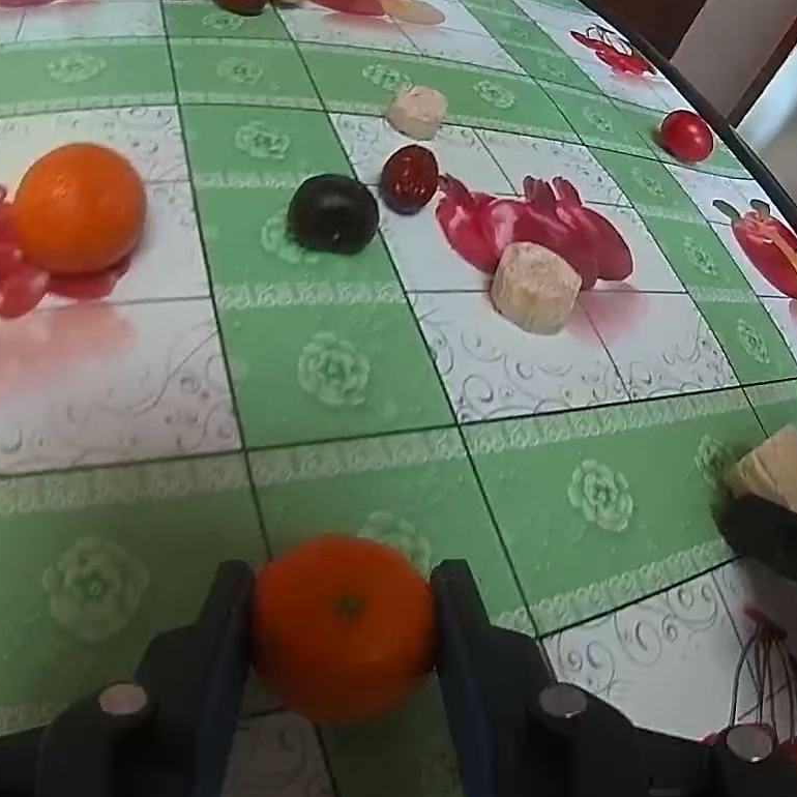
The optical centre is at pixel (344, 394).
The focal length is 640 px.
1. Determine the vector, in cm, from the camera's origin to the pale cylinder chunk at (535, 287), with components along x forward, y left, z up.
(18.5, -6.0, 3.9)
